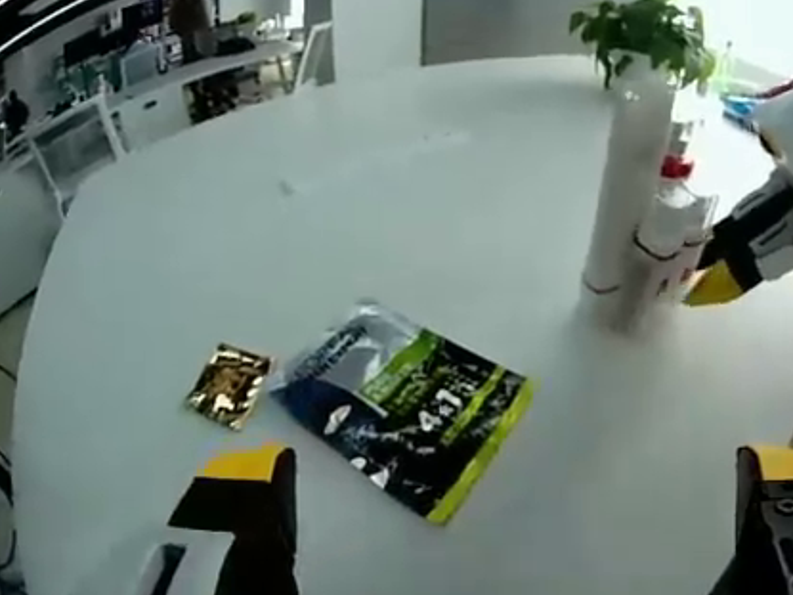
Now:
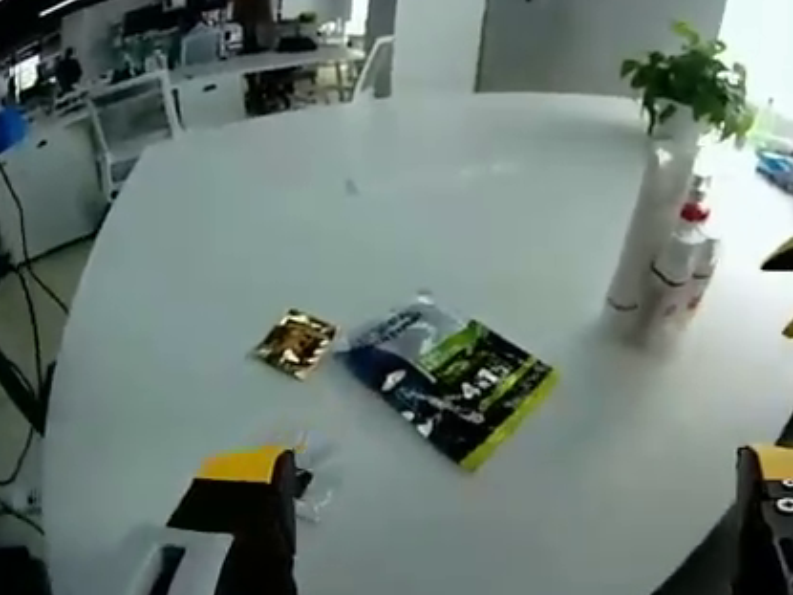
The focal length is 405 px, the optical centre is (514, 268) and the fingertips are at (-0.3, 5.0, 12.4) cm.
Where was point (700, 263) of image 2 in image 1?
[691, 228]
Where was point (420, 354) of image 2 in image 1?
[366, 382]
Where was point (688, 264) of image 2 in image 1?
[679, 233]
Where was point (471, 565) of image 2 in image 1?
out of view
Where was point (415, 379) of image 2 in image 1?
[363, 415]
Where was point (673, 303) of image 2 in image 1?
[664, 278]
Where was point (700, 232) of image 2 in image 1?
[687, 190]
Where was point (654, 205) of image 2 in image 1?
[629, 164]
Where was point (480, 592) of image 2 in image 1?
out of view
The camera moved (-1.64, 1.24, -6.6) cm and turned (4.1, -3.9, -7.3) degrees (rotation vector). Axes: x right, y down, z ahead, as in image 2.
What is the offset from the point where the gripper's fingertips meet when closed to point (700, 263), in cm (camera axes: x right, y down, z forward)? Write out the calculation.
Match in image 1: (691, 228)
Lens distortion: too large to triangulate
Depth by eye ≈ 32.6 cm
Right of the camera ≈ 16.1 cm
Down from the camera ≈ -0.5 cm
From the fingertips = (right, down, depth) - fingertips = (16.1, -0.5, 32.6) - (-0.3, 5.0, 12.4) = (16.4, -5.5, 20.2) cm
Is that point where the fingertips would close? no
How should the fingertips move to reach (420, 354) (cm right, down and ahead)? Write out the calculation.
Match in image 1: (366, 382)
Lens distortion: too large to triangulate
Depth by eye ≈ 32.6 cm
Right of the camera ≈ -7.9 cm
Down from the camera ≈ 7.2 cm
From the fingertips = (right, down, depth) - fingertips = (-7.9, 7.2, 32.6) - (-0.3, 5.0, 12.4) = (-7.6, 2.2, 20.2) cm
Is that point where the fingertips would close? no
